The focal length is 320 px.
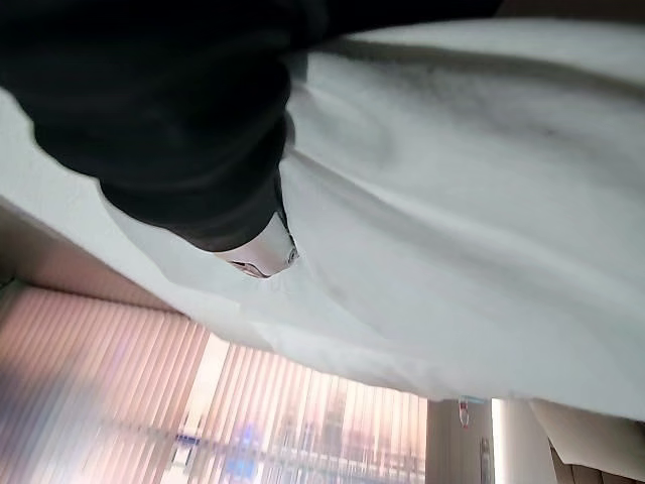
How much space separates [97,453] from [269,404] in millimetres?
1002

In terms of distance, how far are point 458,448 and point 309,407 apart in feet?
2.740

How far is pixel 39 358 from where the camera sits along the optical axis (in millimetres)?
2029

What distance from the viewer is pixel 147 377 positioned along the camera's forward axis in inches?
78.77

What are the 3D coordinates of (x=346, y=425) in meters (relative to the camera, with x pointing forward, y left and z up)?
(1.908, -0.234, -1.000)

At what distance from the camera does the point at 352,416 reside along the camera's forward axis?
192.6 cm

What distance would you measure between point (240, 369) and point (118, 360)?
78.2 cm

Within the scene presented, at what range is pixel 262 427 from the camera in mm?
1894

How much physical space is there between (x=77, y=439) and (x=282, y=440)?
3.914ft

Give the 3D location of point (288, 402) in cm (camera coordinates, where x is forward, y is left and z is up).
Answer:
(195.4, 11.2, -88.9)

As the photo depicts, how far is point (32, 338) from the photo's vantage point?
2.085m

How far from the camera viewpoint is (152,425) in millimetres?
1887

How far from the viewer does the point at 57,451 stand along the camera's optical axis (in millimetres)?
1811

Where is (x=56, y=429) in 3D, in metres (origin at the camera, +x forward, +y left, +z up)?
(1.861, 1.468, -1.004)

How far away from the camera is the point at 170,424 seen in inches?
74.52

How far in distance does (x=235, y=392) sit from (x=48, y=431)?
1090 mm

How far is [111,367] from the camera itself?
6.627 ft
